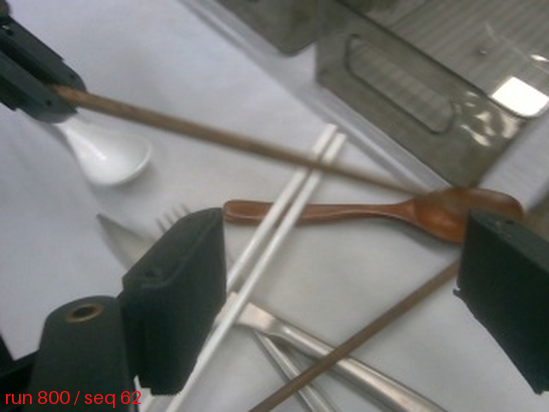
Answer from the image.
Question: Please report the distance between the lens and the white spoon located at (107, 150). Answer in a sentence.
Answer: The picture puts the white spoon located at (107, 150) at a depth of 26.1 centimetres.

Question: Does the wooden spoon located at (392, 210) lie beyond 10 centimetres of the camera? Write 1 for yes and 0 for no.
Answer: 1

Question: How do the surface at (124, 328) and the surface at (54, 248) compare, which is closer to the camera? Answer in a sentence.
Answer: Of the surface at (124, 328) and the surface at (54, 248), the one in front from the camera's view is the surface at (124, 328).

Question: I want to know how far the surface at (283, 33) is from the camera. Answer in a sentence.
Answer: Judging by eye, the surface at (283, 33) is 29.0 centimetres from the camera.

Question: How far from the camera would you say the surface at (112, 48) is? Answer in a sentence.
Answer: The surface at (112, 48) appears at a camera distance of 32.2 centimetres.

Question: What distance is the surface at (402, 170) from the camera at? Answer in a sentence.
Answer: The camera is separated from the surface at (402, 170) by 25.1 centimetres.

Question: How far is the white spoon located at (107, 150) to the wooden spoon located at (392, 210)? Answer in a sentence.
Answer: The Euclidean distance from the white spoon located at (107, 150) to the wooden spoon located at (392, 210) measures 19.2 centimetres.

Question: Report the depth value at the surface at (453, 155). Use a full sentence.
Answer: The distance from the camera to the surface at (453, 155) comes out to 22.3 centimetres.

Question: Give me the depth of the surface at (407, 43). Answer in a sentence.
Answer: The distance between the lens and the surface at (407, 43) is 20.0 centimetres.

